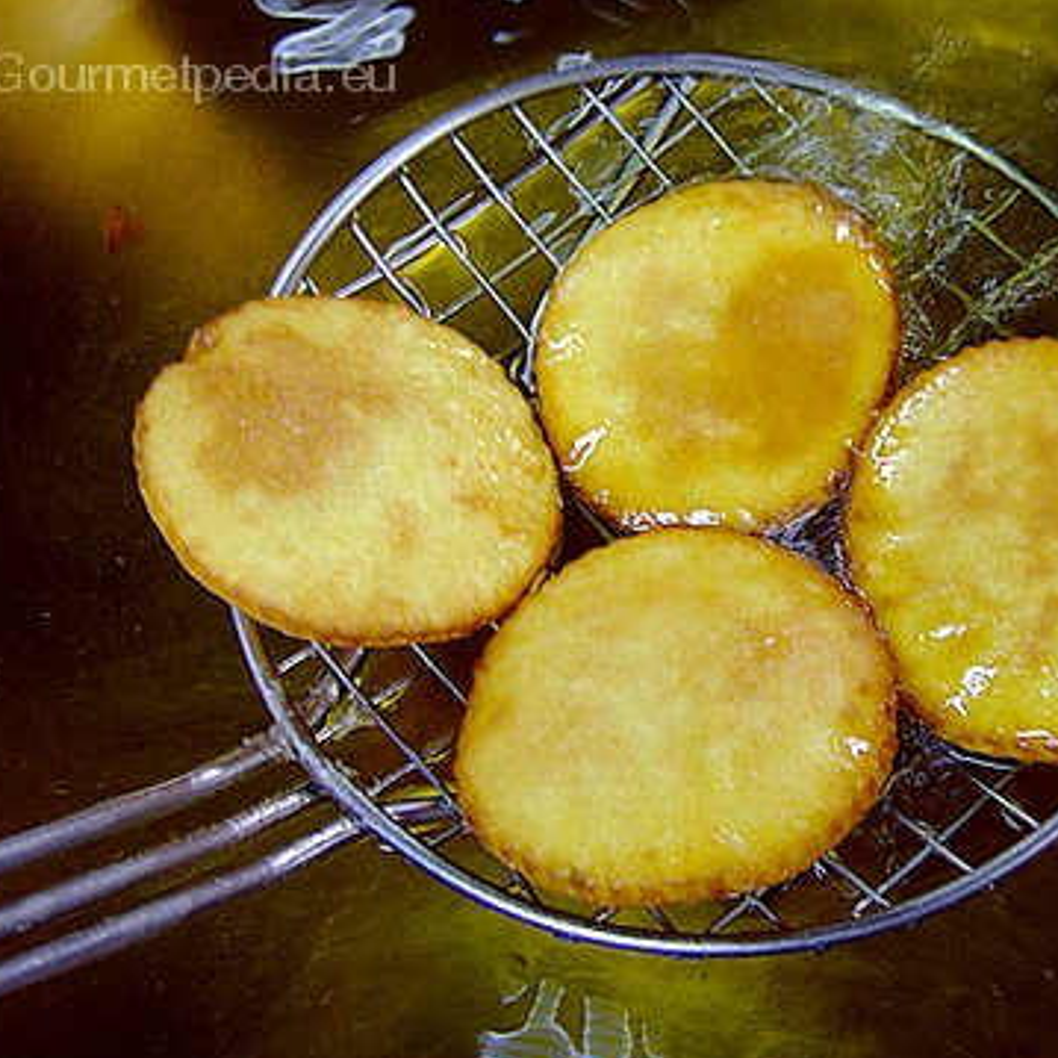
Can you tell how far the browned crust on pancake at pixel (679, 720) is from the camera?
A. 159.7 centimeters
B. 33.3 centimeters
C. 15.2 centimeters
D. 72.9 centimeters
B
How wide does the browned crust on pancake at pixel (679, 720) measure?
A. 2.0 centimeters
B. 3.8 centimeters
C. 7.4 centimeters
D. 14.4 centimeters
C
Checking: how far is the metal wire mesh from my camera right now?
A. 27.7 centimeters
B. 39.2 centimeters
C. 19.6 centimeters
B
